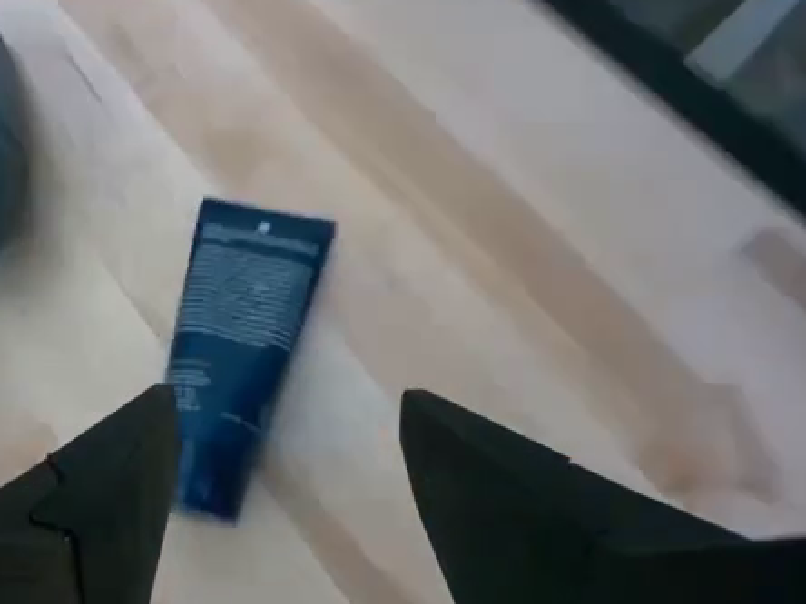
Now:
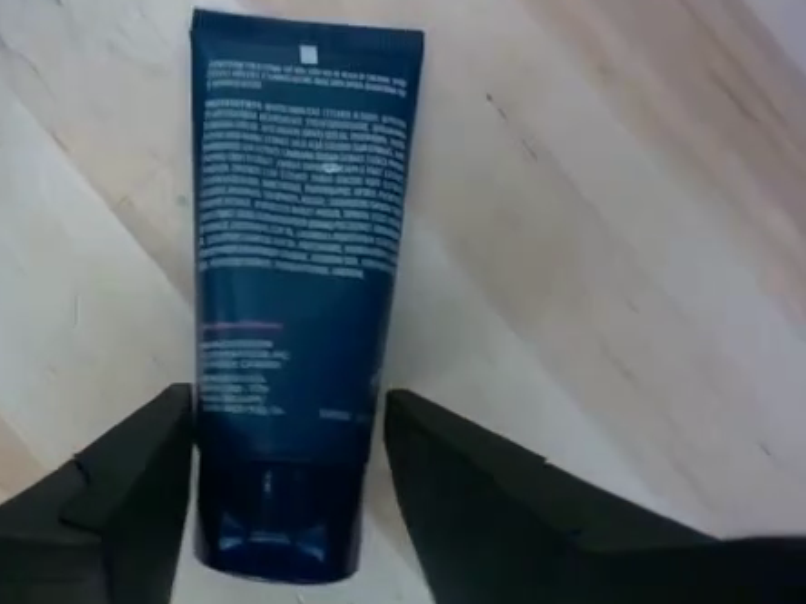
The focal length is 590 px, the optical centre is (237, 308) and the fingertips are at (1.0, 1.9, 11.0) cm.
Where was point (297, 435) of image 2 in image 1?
[207, 424]
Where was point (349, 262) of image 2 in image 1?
[261, 338]
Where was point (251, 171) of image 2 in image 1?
[214, 283]
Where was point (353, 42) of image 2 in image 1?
[291, 224]
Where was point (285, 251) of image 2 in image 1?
[224, 328]
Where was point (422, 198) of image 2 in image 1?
[326, 314]
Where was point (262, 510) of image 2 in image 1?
[197, 467]
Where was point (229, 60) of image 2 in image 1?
[216, 224]
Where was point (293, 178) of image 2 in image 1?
[238, 290]
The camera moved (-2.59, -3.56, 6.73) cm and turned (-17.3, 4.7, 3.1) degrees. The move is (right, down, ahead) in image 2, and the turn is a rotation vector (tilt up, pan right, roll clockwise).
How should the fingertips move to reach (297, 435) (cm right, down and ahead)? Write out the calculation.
In image 1: (207, 424)
Lens distortion: small
Corrected for the turn = (207, 424) rotated by (17.3, -4.7, -3.1) degrees = (160, 247)
Disparity in y = 247 - 435 = -188 px
Pixels from centre = 247 - 308 = -61 px
Depth = (focal length * move down - pixels from centre * move ahead) / disparity = (590 * (-3.56) - (-61) * 6.73) / (-188) = (-2100.4 - (-410.53)) / (-188) = -1689.87 / (-188) = 9.0 cm
Right of the camera = (x - centre x) * depth / focal length = (297 - 237) * 9.0 / 590 = 0.9 cm
Down from the camera = (y - centre y) * depth / focal length = (435 - 308) * 9.0 / 590 = 1.9 cm
From the fingertips = (right, down, depth) - fingertips = (0.9, 1.9, 9.0) - (1.0, 1.9, 11.0) = (-0.1, 0.0, -2.0) cm
If I closed now, would that point be between the fingertips? yes
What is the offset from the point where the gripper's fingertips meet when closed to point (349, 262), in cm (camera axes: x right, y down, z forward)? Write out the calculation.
In image 1: (261, 338)
Lens distortion: small
Corrected for the turn = (261, 338) rotated by (17.3, -4.7, -3.1) degrees = (209, 157)
Disparity in x = 209 - 349 = -140 px
Pixels from centre = 209 - 237 = -28 px
Depth = (focal length * move right - pixels from centre * move ahead) / disparity = (590 * (-2.59) - (-28) * 6.73) / (-140) = (-1528.1 - (-188.44)) / (-140) = -1339.66 / (-140) = 9.6 cm
Right of the camera = (x - centre x) * depth / focal length = (349 - 237) * 9.6 / 590 = 1.8 cm
Down from the camera = (y - centre y) * depth / focal length = (262 - 308) * 9.6 / 590 = -0.7 cm
From the fingertips = (right, down, depth) - fingertips = (1.8, -0.7, 9.6) - (1.0, 1.9, 11.0) = (0.8, -2.6, -1.4) cm
If I closed now, would that point be between the fingertips? no
